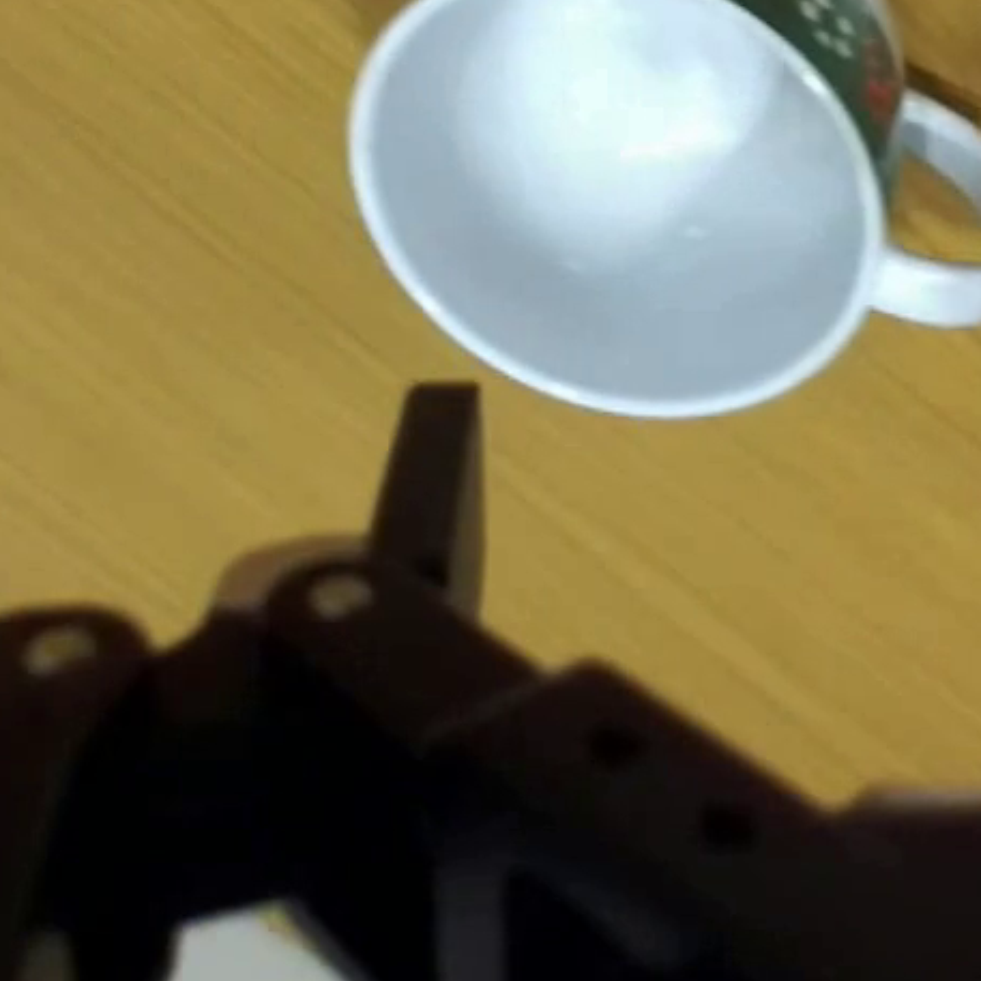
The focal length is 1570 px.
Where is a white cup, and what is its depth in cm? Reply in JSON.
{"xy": [638, 125], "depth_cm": 41.7}
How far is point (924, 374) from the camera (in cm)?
45.7
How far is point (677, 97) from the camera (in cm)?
41.3
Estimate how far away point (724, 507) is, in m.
0.511
